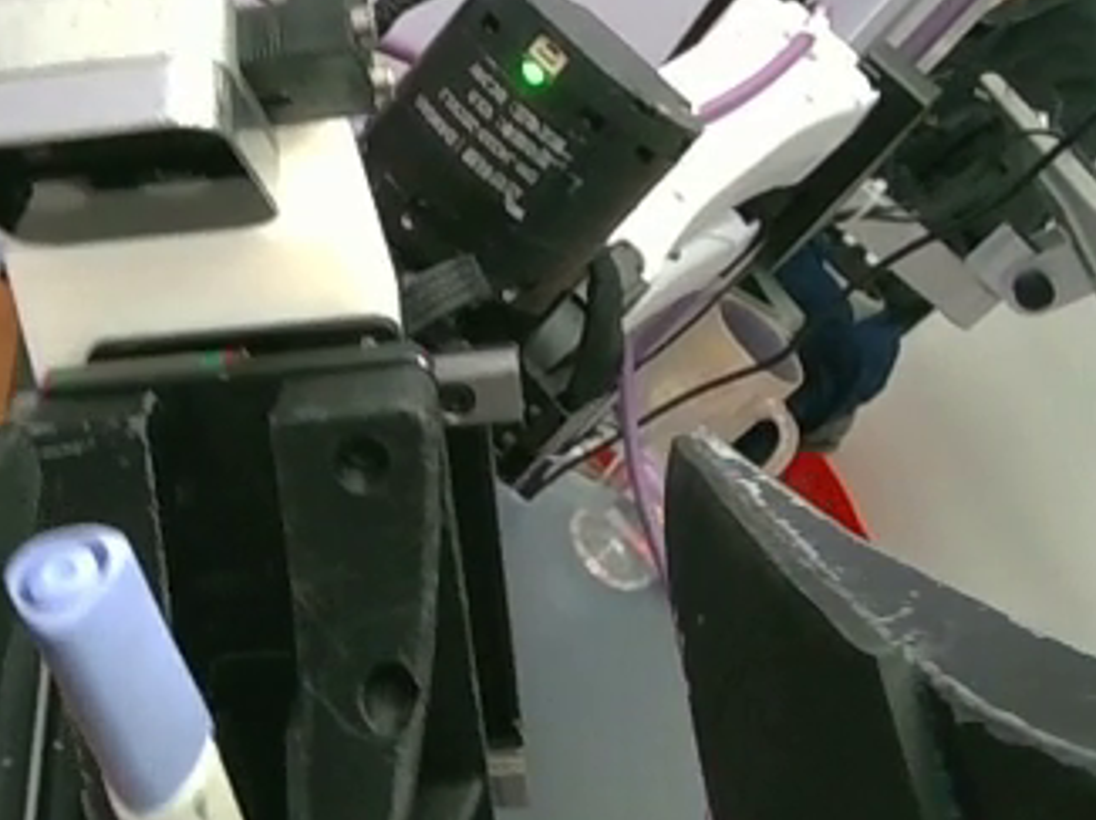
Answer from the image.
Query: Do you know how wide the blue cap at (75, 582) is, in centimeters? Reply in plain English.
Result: The span of the blue cap at (75, 582) from edge to edge is 1.1cm.
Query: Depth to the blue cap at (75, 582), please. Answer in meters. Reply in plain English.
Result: The blue cap at (75, 582) is at a depth of 0.122m.
